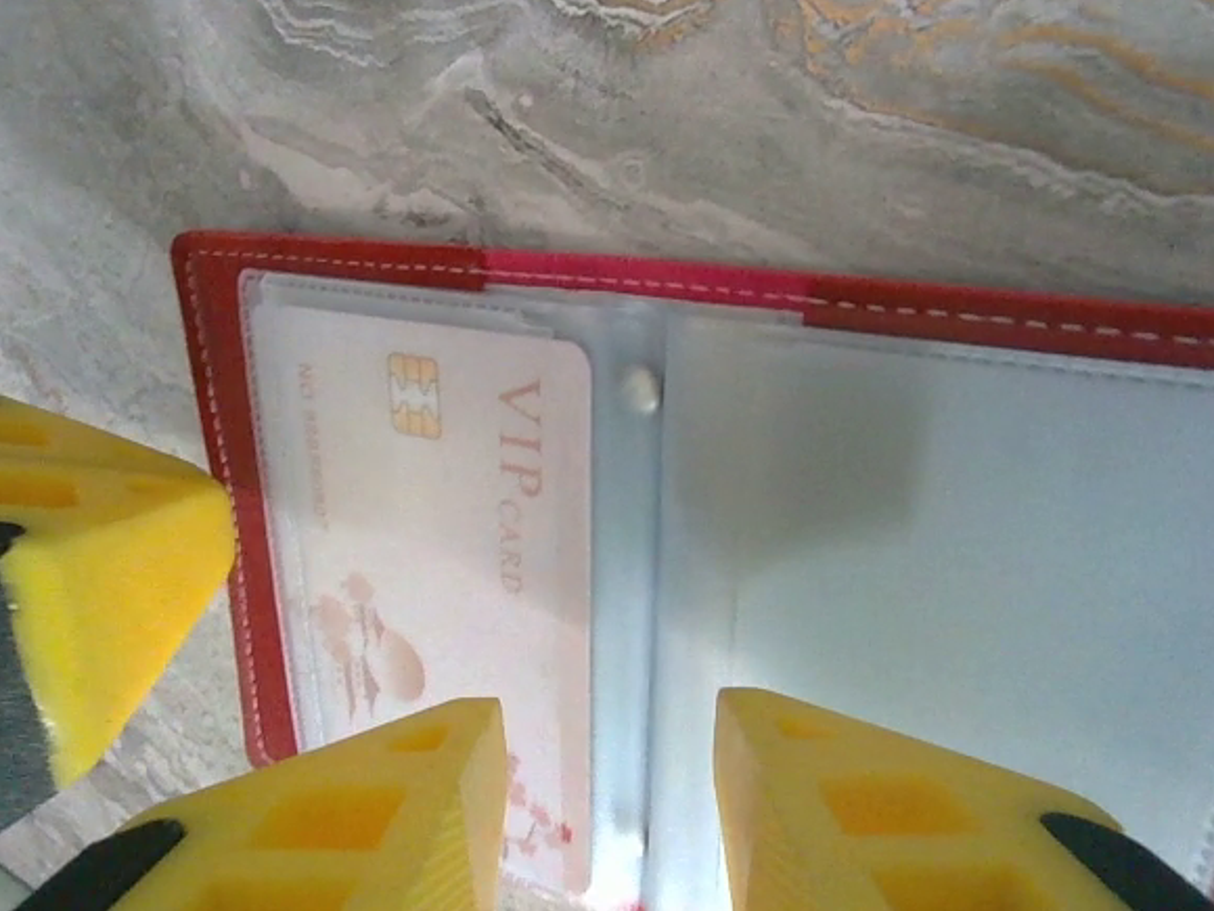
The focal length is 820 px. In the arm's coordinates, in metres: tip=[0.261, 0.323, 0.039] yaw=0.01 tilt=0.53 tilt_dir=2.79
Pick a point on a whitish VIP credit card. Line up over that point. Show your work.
Whitish VIP credit card: at (442, 526)
Where the gripper would land: (679, 650)
Gap right in the image ≈ -0.037 m
Gap up in the image ≈ 0.012 m
Image right, in the arm's axes = (cos(yaw), sin(yaw)) = (cos(0.01), sin(0.01)) = (1.000, 0.010)
Image up, in the arm's axes = (-sin(yaw), cos(yaw)) = (-0.010, 1.000)
Move = gap right · image right + gap up · image up = -0.037 · (1.000, 0.010) + 0.012 · (-0.010, 1.000) = (-0.037, 0.012) m
Goal = tip + move = (0.261, 0.323) + (-0.037, 0.012) = (0.224, 0.335) m
Length of the move = √((-0.037)² + 0.012²) = 0.039 m
Lined up before moving (within 0.02 m)? 0.039 ≥ 0.02, so no
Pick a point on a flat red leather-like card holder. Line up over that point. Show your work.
Flat red leather-like card holder: at (557, 271)
Where the gripper would land: (679, 650)
Gap right in the image ≈ -0.018 m
Gap up in the image ≈ 0.049 m
Image right, in the arm's axes = (cos(yaw), sin(yaw)) = (cos(0.01), sin(0.01)) = (1.000, 0.010)
Image up, in the arm's axes = (-sin(yaw), cos(yaw)) = (-0.010, 1.000)
Move = gap right · image right + gap up · image up = -0.018 · (1.000, 0.010) + 0.049 · (-0.010, 1.000) = (-0.018, 0.049) m
Goal = tip + move = (0.261, 0.323) + (-0.018, 0.049) = (0.243, 0.372) m
Length of the move = √((-0.018)² + 0.049²) = 0.052 m
Lined up before moving (within 0.02 m)? 0.052 ≥ 0.02, so no
